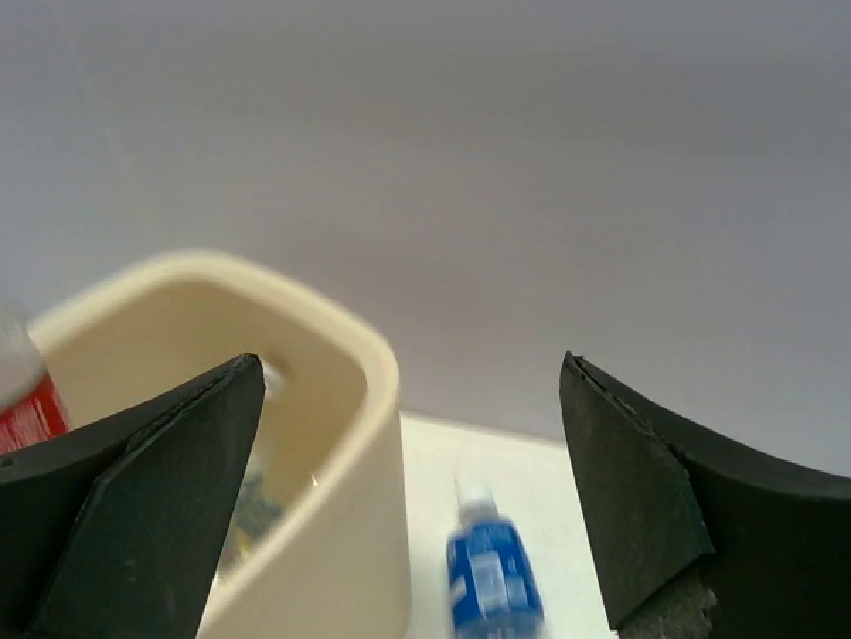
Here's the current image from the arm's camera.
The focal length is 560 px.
What's the lateral misalignment of the blue-labelled bottle at (494, 595) relative to the jaws (inches)?
=> right by 1.9
Exercise: find the lateral displacement from the fingertips to the bin at (324, 575). Report lengths in inches.
=> left by 2.0
Give the along-axis distance from the fingertip plane to the red-labelled bottle at (23, 411). Report lengths in inches. Digits only.
=> 1.1
To grab the red-labelled bottle at (23, 411), do I steer left or right?
=> left
depth of the blue-labelled bottle at (494, 595)
Report lengths in inches. Digits only.
=> 14.9
